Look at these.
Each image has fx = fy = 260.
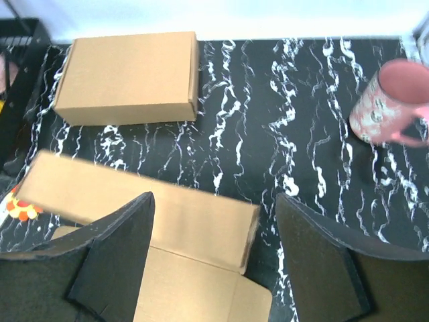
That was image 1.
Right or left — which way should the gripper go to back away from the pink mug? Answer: left
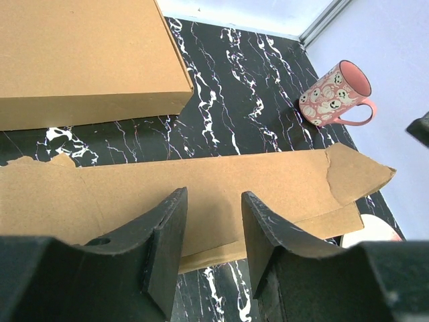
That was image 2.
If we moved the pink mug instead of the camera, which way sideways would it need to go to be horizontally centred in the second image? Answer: left
